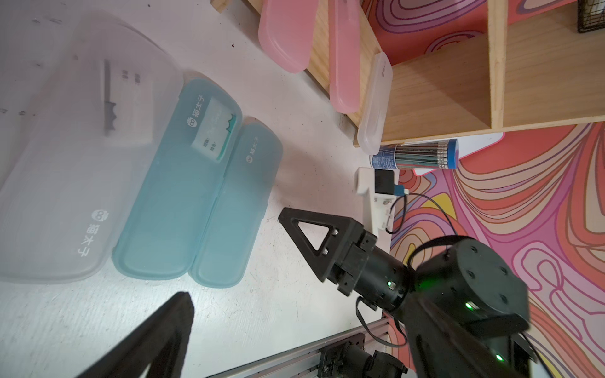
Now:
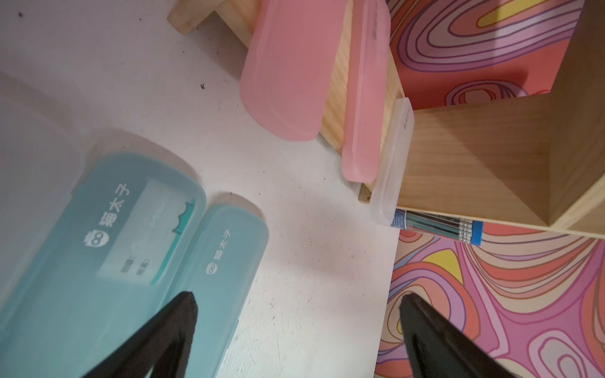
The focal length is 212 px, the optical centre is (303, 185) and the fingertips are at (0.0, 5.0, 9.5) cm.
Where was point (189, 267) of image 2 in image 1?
[236, 156]
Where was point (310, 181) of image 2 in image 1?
[310, 121]
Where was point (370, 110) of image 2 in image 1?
[347, 56]
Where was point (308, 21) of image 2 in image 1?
out of view
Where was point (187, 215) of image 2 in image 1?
[232, 122]
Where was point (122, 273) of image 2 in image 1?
[204, 146]
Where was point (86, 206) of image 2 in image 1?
[185, 104]
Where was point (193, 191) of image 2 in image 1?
[234, 109]
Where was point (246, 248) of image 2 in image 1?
[269, 151]
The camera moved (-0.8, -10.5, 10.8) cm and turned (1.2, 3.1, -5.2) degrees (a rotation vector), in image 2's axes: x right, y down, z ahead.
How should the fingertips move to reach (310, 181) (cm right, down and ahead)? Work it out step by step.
In image 1: (310, 121)
Lens distortion: small, but non-square pixels can throw off triangulation
Depth by eye ≈ 31.4 cm
Right of the camera = (x − centre x) × depth ÷ focal length = (310 − 303) × 31.4 ÷ 212 = 1.0 cm
Down from the camera = (y − centre y) × depth ÷ focal length = (181 − 185) × 31.4 ÷ 212 = -0.6 cm
From the fingertips = (right, down, depth) − fingertips = (1.0, -0.6, 31.4) − (0.0, 5.0, 9.5) = (1.0, -5.6, 21.9) cm
Between the fingers? no
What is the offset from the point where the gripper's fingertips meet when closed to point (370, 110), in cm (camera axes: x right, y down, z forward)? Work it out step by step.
In image 1: (347, 56)
Lens distortion: small, but non-square pixels can throw off triangulation
Depth by eye ≈ 26.2 cm
Right of the camera ≈ 8.3 cm
Down from the camera ≈ -8.8 cm
From the fingertips = (right, down, depth) − fingertips = (8.3, -8.8, 26.2) − (0.0, 5.0, 9.5) = (8.3, -13.8, 16.7) cm
Between the fingers? no
